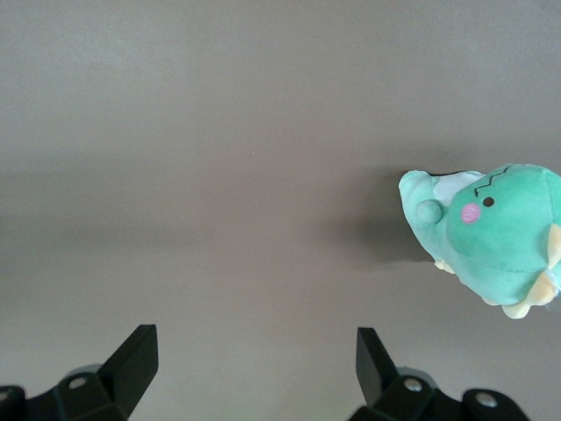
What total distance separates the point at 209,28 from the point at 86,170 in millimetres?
232

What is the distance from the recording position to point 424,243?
399 mm

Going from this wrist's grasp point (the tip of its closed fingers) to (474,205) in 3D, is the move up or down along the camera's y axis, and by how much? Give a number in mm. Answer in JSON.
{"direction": "up", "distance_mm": 65}

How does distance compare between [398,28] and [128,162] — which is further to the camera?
[128,162]

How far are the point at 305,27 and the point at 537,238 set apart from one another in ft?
0.985

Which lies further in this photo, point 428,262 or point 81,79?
point 428,262

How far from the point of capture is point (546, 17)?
0.361 metres

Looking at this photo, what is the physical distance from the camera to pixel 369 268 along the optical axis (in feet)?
1.529

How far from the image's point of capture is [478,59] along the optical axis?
1.233 ft

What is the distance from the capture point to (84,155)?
419 millimetres

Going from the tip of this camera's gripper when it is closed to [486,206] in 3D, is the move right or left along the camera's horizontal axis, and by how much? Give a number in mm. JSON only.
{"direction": "right", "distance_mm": 178}

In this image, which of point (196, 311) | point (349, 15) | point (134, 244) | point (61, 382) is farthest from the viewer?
point (196, 311)

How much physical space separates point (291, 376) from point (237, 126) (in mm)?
389

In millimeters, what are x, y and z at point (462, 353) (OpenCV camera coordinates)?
(274, 217, 513)

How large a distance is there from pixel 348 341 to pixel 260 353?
13.5cm

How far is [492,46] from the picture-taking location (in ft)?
1.218

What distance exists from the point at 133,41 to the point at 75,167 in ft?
0.560

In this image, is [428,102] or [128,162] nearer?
[428,102]

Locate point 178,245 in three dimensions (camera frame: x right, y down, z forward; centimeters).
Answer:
(-14.1, 4.5, 45.8)

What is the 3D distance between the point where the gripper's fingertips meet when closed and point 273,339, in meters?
0.370

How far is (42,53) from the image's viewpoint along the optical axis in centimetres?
38.1

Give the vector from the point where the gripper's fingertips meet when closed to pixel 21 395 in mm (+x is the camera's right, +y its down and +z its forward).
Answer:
(-92, 12, -31)

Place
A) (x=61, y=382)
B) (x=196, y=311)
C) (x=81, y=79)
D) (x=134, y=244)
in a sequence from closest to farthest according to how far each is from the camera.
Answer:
(x=61, y=382), (x=81, y=79), (x=134, y=244), (x=196, y=311)

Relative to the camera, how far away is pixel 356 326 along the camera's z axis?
499 mm

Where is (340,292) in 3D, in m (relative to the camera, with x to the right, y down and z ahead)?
(0.082, 0.114, 0.480)

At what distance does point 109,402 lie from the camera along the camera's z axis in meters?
0.109

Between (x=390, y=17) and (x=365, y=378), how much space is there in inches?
14.52
